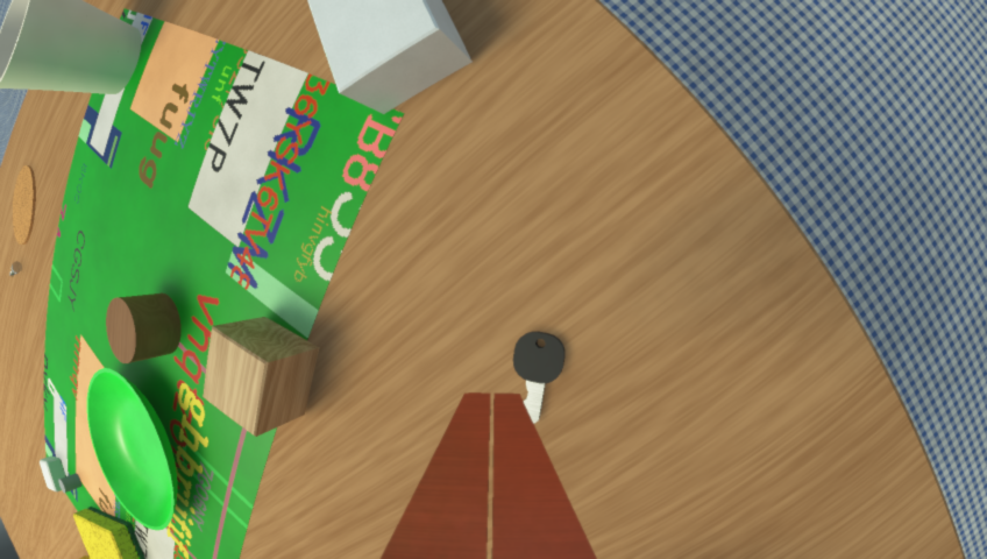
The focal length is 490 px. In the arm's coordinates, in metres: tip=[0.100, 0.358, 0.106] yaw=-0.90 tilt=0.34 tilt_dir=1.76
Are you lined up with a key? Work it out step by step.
Key: pixel (538, 366)
Spot straight below the gripper: (542, 350)
Gap right in the image ≈ -0.001 m
Gap up in the image ≈ -0.007 m
Image right, in the arm's axes = (cos(yaw), sin(yaw)) = (cos(-0.90), sin(-0.90)) = (0.622, -0.783)
Image up, in the arm's axes = (-sin(yaw), cos(yaw)) = (0.783, 0.622)
Move = gap right · image right + gap up · image up = -0.001 · (0.622, -0.783) + (-0.007) · (0.783, 0.622) = (-0.006, -0.004) m
Target = tip + move = (0.100, 0.358) + (-0.006, -0.004) = (0.094, 0.354) m
Length of the move = √((-0.006)² + (-0.004)²) = 0.007 m
Lined up (within 0.02 m)? 0.007 < 0.02, so yes
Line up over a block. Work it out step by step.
Block: pixel (388, 47)
Spot straight below the gripper: (542, 350)
Gap right in the image ≈ -0.054 m
Gap up in the image ≈ 0.118 m
Image right, in the arm's axes = (cos(yaw), sin(yaw)) = (cos(-0.90), sin(-0.90)) = (0.622, -0.783)
Image up, in the arm's axes = (-sin(yaw), cos(yaw)) = (0.783, 0.622)
Move = gap right · image right + gap up · image up = -0.054 · (0.622, -0.783) + 0.118 · (0.783, 0.622) = (0.059, 0.116) m
Target = tip + move = (0.100, 0.358) + (0.059, 0.116) = (0.159, 0.474) m
Length of the move = √(0.059² + 0.116²) = 0.130 m
Lined up before the move (within 0.02 m)? 0.130 ≥ 0.02, so no
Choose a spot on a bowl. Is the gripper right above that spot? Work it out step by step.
Bowl: pixel (132, 448)
Spot straight below the gripper: (542, 350)
Gap right in the image ≈ -0.320 m
Gap up in the image ≈ -0.119 m
Image right, in the arm's axes = (cos(yaw), sin(yaw)) = (cos(-0.90), sin(-0.90)) = (0.622, -0.783)
Image up, in the arm's axes = (-sin(yaw), cos(yaw)) = (0.783, 0.622)
Move = gap right · image right + gap up · image up = -0.320 · (0.622, -0.783) + (-0.119) · (0.783, 0.622) = (-0.292, 0.177) m
Target = tip + move = (0.100, 0.358) + (-0.292, 0.177) = (-0.192, 0.535) m
Length of the move = √((-0.292)² + 0.177²) = 0.341 m
Lined up (within 0.02 m)? 0.341 ≥ 0.02, so no
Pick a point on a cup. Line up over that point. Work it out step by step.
Cup: pixel (66, 48)
Spot straight below the gripper: (542, 350)
Gap right in the image ≈ -0.307 m
Gap up in the image ≈ 0.178 m
Image right, in the arm's axes = (cos(yaw), sin(yaw)) = (cos(-0.90), sin(-0.90)) = (0.622, -0.783)
Image up, in the arm's axes = (-sin(yaw), cos(yaw)) = (0.783, 0.622)
Move = gap right · image right + gap up · image up = -0.307 · (0.622, -0.783) + 0.178 · (0.783, 0.622) = (-0.052, 0.351) m
Target = tip + move = (0.100, 0.358) + (-0.052, 0.351) = (0.048, 0.709) m
Length of the move = √((-0.052)² + 0.351²) = 0.355 m
Lined up before the move (within 0.02 m)? 0.355 ≥ 0.02, so no
